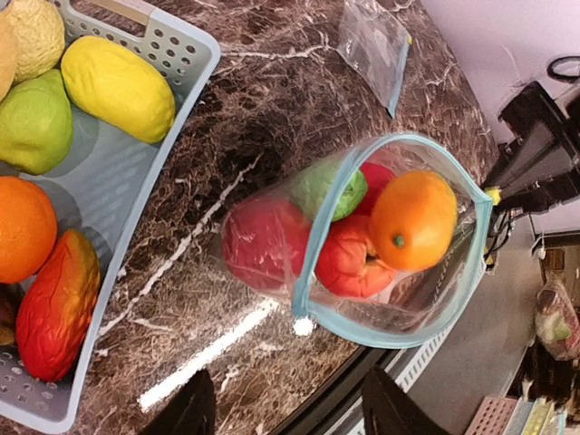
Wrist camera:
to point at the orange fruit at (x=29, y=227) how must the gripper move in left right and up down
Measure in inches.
6.5 in to the left, 0.8 in up
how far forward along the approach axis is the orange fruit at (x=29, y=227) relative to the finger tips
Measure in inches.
3.0 in
